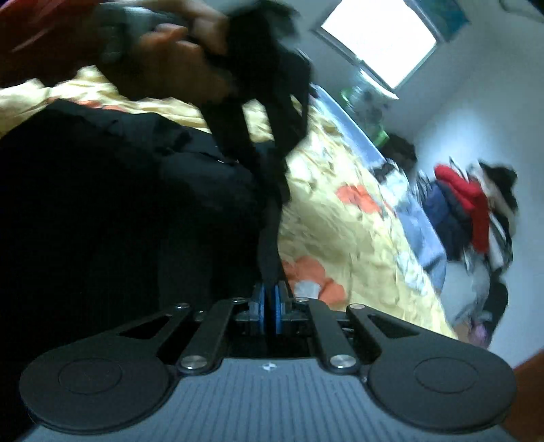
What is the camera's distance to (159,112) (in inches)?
11.80

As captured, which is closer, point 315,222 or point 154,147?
point 154,147

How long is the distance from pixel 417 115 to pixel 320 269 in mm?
2919

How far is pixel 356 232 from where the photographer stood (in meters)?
0.386

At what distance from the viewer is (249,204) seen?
25.9cm

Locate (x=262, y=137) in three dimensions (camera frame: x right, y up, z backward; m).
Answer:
(-0.010, 0.150, -0.402)

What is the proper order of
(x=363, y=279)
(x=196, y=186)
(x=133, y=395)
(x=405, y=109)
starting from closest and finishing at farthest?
1. (x=133, y=395)
2. (x=196, y=186)
3. (x=363, y=279)
4. (x=405, y=109)

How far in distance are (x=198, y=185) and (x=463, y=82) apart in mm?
3311

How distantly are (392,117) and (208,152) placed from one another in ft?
8.847

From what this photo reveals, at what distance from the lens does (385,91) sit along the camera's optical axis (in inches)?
74.55

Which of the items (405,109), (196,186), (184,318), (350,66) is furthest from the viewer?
(405,109)

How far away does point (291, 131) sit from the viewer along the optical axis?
209mm

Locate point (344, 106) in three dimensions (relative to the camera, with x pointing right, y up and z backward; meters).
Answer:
(0.658, 1.055, -1.957)

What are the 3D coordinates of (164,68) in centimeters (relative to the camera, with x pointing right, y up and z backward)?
(-6.7, 10.3, -13.1)

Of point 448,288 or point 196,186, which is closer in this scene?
point 196,186

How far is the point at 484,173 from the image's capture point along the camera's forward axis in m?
1.383

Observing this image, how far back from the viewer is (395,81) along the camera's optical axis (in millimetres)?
2062

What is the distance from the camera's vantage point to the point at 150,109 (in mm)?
293

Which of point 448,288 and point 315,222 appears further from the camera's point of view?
point 448,288

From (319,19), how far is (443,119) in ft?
5.609

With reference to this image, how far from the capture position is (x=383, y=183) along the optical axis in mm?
786

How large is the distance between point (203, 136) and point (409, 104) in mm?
2794

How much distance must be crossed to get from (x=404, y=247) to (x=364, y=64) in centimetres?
218.6
